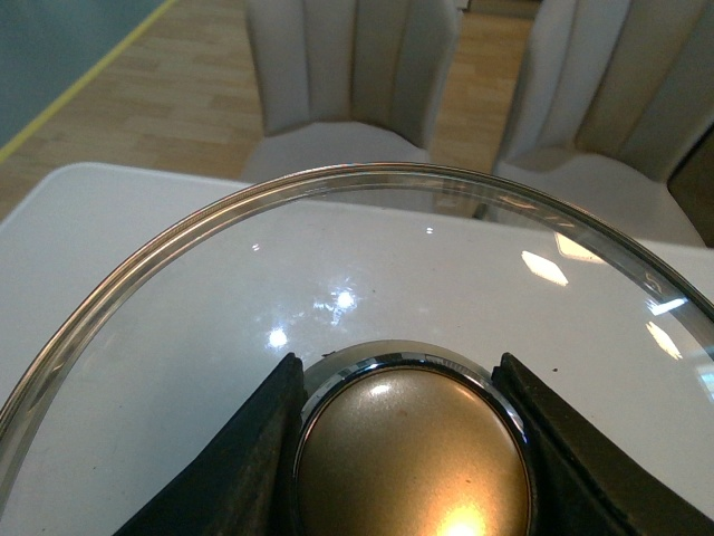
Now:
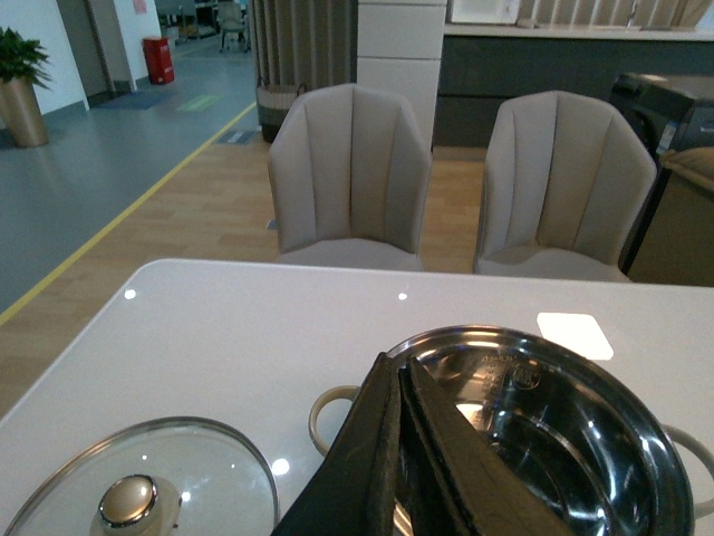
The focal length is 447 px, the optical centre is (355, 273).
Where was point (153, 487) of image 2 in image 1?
out of view
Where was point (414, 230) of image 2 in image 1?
[426, 120]
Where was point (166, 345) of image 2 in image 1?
[66, 298]
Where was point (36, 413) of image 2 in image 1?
out of view
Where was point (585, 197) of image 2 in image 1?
[649, 92]
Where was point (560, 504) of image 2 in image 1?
out of view
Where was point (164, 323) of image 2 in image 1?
[69, 262]
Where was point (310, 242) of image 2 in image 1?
[302, 124]
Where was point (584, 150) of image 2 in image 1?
[666, 25]
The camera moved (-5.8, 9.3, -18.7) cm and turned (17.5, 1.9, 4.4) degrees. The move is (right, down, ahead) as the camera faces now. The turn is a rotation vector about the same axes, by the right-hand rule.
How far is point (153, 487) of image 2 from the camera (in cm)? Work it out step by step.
Match in image 1: out of view, so can't triangulate
Depth by eye: about 37.0 cm
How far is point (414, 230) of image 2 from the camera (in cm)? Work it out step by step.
Match in image 1: (426, 120)
Lens distortion: small
Without the rotation = (426, 120) rotated by (-17.5, -1.9, -4.4) degrees = (401, 258)
Parallax in y = 258 - 230 = 28 px
Pixels from centre = 258 - 273 = -15 px
Depth = (focal length * move down - pixels from centre * move ahead) / parallax = (447 * 9.3 - (-15) * (-18.7)) / 28 = (4157.1 - 280.5) / 28 = 3876.6 / 28 = 138.4 cm
